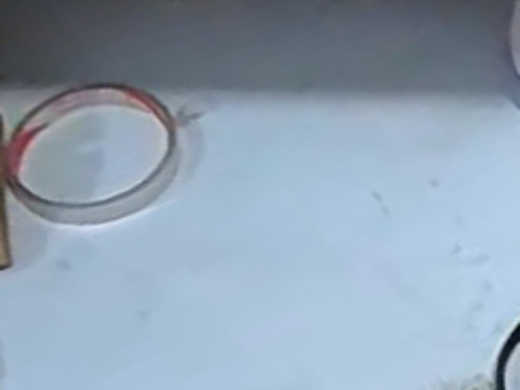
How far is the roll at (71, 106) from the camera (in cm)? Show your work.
Endpoints: (1, 153), (180, 153)
Actual span ≈ 8.9 cm
Apparent span = 180 - 1 = 179 px
Focal length ≈ 1290 px
Depth = focal length * actual span / apparent span = 1290 * 8.9 / 179 = 64.1 cm
